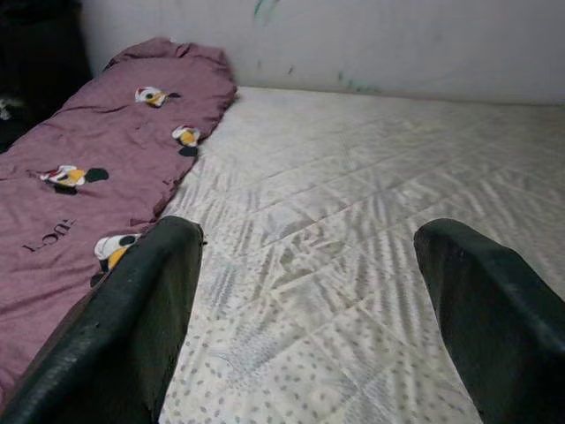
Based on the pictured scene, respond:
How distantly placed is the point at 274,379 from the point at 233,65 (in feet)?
3.899

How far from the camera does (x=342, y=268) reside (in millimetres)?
621

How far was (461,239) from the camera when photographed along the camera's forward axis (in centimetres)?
8.4

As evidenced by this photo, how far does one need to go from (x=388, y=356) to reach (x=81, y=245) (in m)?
0.523

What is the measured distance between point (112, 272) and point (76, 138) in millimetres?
1029

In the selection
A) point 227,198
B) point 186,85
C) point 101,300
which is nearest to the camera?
point 101,300

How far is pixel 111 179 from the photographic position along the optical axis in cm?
80.1

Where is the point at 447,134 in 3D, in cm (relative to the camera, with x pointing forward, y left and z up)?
(107.5, -49.6, 21.9)

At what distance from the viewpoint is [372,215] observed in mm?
743

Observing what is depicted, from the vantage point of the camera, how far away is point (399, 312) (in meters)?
0.548

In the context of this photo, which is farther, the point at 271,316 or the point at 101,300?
the point at 271,316

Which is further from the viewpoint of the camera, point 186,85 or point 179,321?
point 186,85

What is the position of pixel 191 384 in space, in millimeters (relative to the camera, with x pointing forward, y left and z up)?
(454, 114, -222)

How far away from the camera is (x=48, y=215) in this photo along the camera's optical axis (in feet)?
2.275

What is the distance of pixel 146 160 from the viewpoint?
870mm

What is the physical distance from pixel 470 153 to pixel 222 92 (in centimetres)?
77.2

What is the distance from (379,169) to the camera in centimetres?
90.0

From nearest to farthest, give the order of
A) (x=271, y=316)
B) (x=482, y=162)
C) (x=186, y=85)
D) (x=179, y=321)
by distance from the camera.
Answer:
(x=179, y=321) < (x=271, y=316) < (x=482, y=162) < (x=186, y=85)

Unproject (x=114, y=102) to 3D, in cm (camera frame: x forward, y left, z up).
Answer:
(110.6, 51.2, 32.2)

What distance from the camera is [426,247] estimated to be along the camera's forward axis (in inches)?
3.95

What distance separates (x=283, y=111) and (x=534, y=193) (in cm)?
73.5

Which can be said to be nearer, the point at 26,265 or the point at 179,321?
the point at 179,321

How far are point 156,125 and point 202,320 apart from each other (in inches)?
25.22
